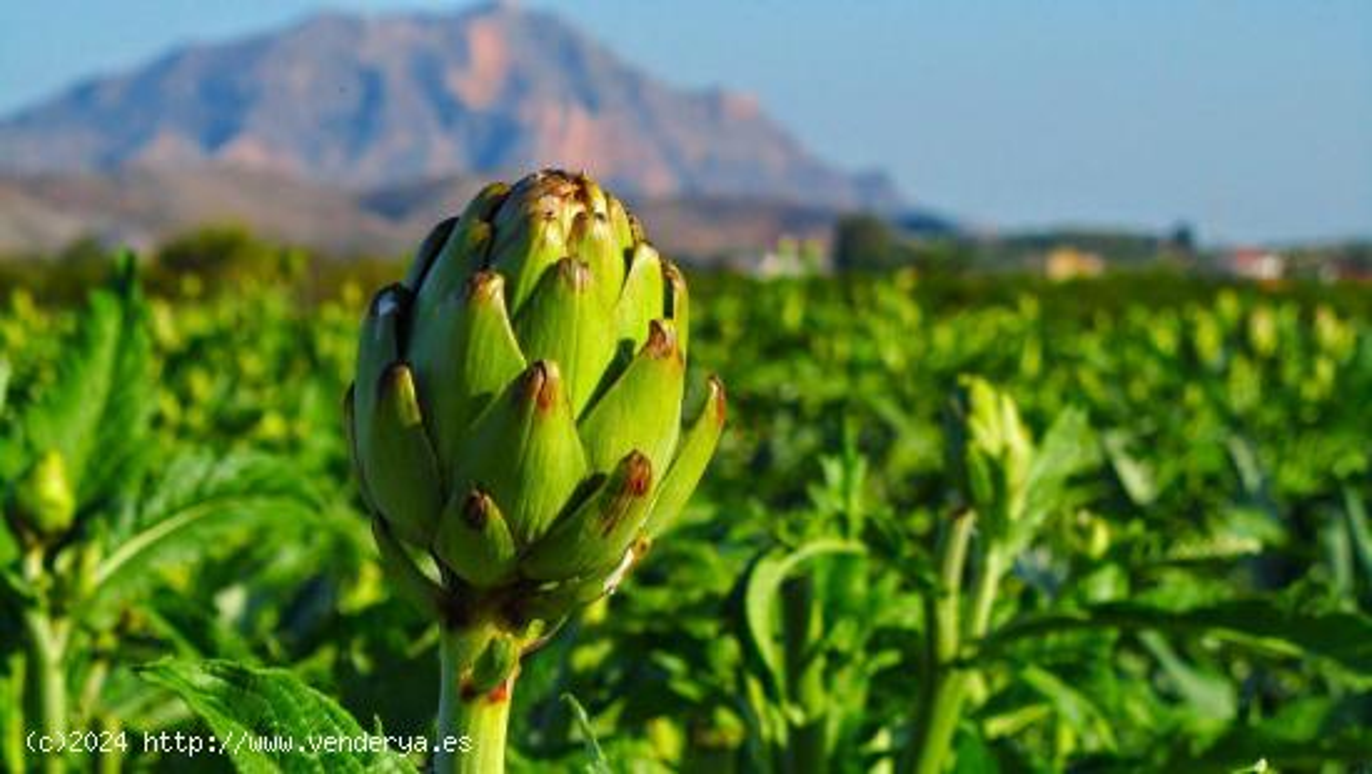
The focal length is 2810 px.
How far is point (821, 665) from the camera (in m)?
0.922
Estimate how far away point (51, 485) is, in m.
0.908
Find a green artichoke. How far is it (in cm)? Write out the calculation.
Location: (527, 405)
Endpoints: (492, 615), (567, 176)
Size in the image = √((567 − 492)² + (615 − 176)²) = 445 px
Real size ≈ 10.0 cm
Depth = focal length × real size / size in the image = 2810 × 10.0 / 445 = 63.1 cm
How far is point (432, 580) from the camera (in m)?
0.658
